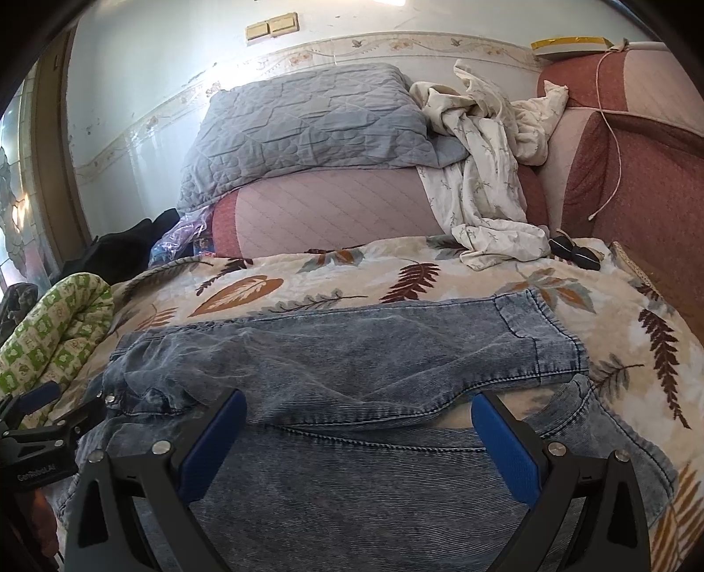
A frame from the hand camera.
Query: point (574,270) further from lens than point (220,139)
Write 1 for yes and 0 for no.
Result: 0
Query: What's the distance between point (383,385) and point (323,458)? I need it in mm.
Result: 86
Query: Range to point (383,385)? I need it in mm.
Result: 232
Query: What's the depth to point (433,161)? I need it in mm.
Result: 476
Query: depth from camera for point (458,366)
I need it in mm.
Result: 217
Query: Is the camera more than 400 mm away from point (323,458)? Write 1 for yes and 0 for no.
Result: 0
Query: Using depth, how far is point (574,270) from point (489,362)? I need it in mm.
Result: 287
